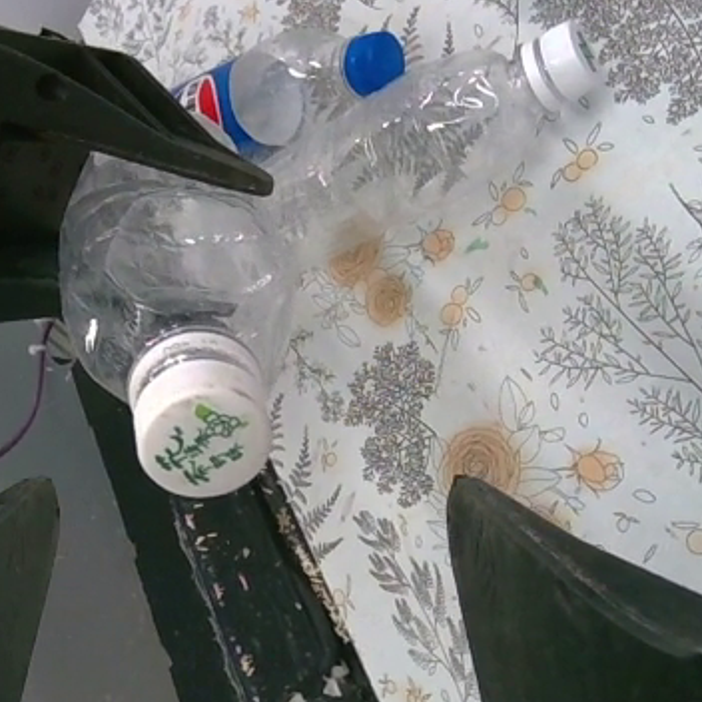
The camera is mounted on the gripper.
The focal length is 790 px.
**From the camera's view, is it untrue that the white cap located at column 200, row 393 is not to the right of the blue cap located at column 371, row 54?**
no

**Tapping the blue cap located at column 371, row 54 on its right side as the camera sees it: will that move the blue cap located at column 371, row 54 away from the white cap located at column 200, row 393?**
no

